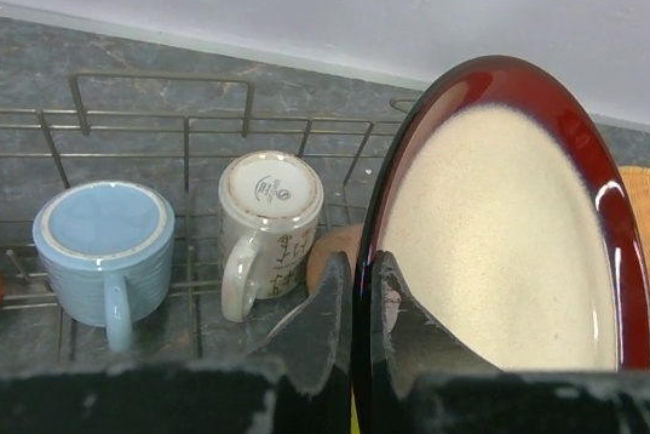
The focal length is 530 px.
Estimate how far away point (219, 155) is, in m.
0.590
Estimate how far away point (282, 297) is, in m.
0.551
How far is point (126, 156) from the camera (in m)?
0.540
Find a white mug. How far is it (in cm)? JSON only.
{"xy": [271, 190], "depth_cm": 43.4}
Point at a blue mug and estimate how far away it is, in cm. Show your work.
Pixel: (104, 224)
Edges: (50, 201), (165, 296)
Size in the image = sqrt((165 - 50)**2 + (296 - 201)**2) = 149 px
Real size ~ 11.8 cm
Depth = focal length * real size / size in the image = 530 * 11.8 / 149 = 42.0 cm
